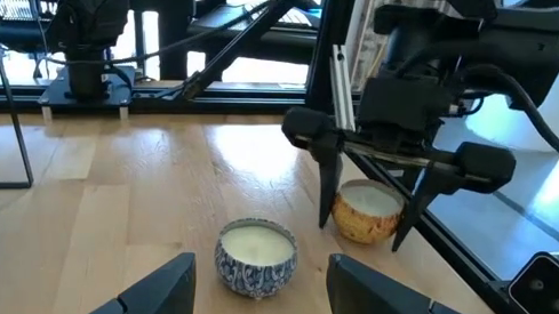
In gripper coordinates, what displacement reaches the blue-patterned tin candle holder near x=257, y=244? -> 13 mm to the right, 70 mm down, 159 mm forward
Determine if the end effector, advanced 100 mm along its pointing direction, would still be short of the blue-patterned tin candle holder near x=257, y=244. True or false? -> True
